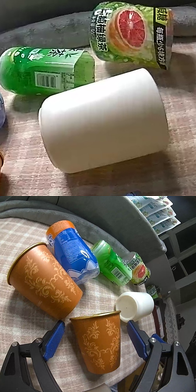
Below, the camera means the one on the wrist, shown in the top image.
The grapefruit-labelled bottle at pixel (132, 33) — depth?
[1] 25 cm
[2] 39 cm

1

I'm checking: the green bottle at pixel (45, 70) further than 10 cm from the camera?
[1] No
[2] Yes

2

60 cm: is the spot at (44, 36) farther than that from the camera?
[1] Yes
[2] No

2

